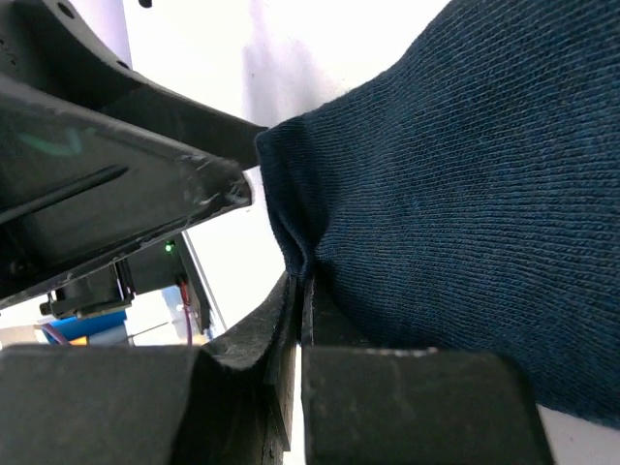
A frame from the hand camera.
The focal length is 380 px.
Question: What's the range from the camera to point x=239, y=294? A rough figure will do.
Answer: About 30 cm from the camera.

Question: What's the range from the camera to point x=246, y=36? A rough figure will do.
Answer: About 18 cm from the camera.

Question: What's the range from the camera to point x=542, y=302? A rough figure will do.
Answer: About 7 cm from the camera.

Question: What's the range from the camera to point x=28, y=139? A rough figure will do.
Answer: About 11 cm from the camera.

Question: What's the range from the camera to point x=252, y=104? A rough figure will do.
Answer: About 19 cm from the camera.

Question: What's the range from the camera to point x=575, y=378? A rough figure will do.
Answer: About 7 cm from the camera.

